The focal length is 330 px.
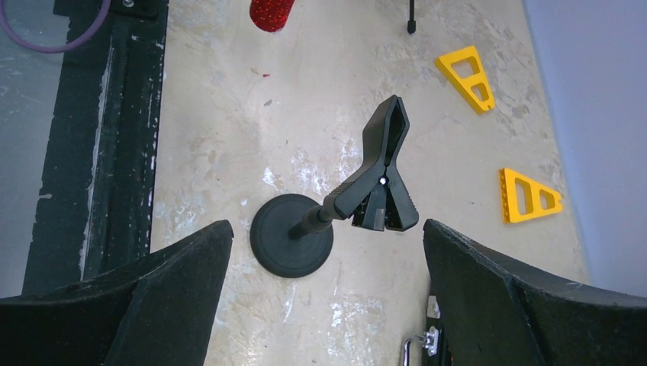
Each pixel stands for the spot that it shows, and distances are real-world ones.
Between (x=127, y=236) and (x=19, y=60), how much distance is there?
9.64 inches

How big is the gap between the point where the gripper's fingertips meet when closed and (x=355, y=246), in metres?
0.32

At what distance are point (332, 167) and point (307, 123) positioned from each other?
7.4cm

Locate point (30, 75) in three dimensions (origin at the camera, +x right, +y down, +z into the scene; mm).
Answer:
(-352, -133, 386)

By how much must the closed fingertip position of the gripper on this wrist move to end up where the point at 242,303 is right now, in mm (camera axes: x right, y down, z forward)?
(-105, 115, 254)

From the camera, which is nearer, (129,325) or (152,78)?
(129,325)

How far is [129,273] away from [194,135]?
38.2 centimetres

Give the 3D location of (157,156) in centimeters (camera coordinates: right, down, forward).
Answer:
(-21.7, -3.9, 41.5)

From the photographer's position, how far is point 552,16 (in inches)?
27.22

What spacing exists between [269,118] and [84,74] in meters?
0.23

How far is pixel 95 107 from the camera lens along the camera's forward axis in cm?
39.9

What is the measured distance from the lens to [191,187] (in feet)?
1.37

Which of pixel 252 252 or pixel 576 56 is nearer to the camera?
pixel 252 252

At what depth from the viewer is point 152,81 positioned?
0.43 m

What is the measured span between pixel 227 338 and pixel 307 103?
33.6 cm

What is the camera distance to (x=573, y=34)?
0.65 m

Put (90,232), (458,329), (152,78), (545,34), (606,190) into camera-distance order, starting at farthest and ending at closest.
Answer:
1. (545,34)
2. (606,190)
3. (152,78)
4. (90,232)
5. (458,329)

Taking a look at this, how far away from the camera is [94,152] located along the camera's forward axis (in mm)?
387

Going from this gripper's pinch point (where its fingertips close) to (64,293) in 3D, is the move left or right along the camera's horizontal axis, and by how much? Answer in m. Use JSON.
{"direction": "left", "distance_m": 0.056}

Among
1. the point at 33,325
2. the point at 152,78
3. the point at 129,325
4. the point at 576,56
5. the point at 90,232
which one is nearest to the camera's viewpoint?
the point at 33,325

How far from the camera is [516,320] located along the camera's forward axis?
0.07m

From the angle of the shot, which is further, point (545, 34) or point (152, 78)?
point (545, 34)

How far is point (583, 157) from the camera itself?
0.62m

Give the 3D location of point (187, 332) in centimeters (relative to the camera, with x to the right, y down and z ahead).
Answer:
(-4.4, 4.5, 10.2)

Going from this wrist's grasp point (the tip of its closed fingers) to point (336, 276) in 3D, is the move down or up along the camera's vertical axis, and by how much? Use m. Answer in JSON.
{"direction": "down", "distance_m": 0.093}

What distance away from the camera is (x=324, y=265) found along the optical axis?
1.458 feet

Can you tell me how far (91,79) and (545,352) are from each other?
508 millimetres
